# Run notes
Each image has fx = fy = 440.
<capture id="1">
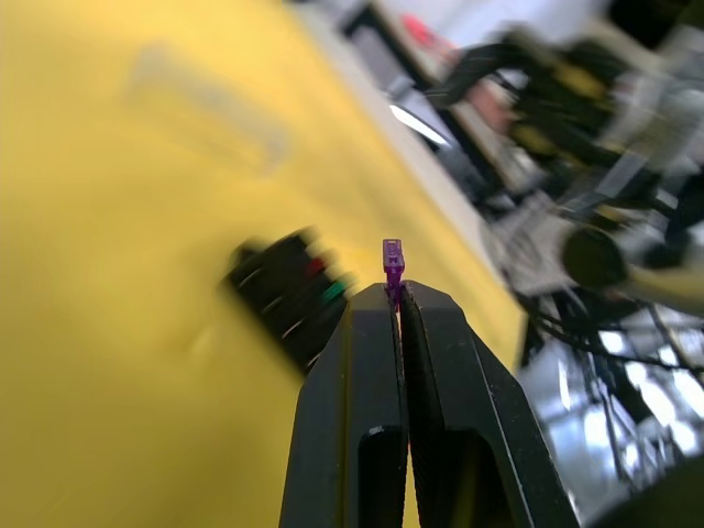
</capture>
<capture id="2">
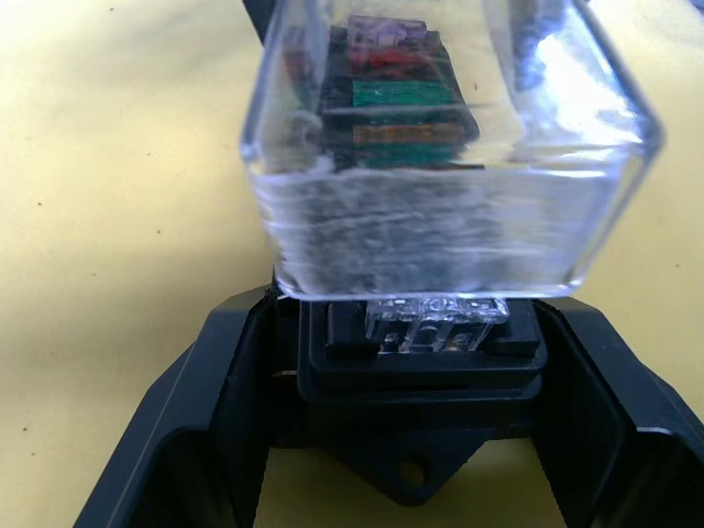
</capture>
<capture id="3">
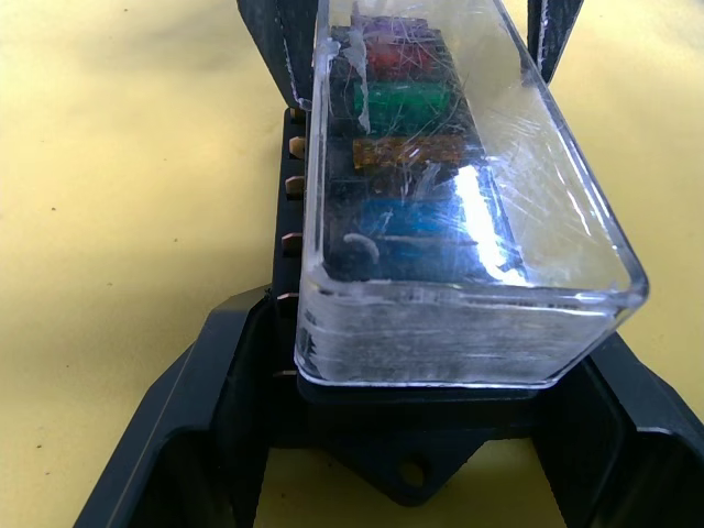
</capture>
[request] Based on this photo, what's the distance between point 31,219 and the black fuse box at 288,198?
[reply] It comes to 7.4 centimetres.
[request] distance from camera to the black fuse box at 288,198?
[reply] I'd say 9.4 centimetres.
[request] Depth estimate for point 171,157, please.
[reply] It's 12.8 centimetres away.
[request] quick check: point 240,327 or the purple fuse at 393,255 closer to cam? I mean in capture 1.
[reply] The nearer one is the purple fuse at 393,255.
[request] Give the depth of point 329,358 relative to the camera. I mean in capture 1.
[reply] Approximately 7.0 centimetres.
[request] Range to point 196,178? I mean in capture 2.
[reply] Roughly 12.3 centimetres.
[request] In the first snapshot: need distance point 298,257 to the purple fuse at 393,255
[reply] Straight line: 10.8 centimetres.
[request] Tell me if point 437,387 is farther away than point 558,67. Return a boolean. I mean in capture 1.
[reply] false
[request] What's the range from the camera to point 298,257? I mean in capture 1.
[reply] About 20.0 centimetres from the camera.
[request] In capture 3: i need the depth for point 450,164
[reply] Around 7.2 centimetres.
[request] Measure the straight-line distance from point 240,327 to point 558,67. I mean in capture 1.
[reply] Just about 21.1 centimetres.
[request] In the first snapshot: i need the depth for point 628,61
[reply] The depth is 22.0 centimetres.
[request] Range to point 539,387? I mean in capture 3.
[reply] The camera is 6.9 centimetres from point 539,387.
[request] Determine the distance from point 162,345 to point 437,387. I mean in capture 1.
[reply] I get 11.5 centimetres.
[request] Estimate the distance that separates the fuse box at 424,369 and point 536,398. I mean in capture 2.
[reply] About 2.7 centimetres apart.
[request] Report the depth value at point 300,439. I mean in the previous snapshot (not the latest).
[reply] The depth is 7.6 centimetres.
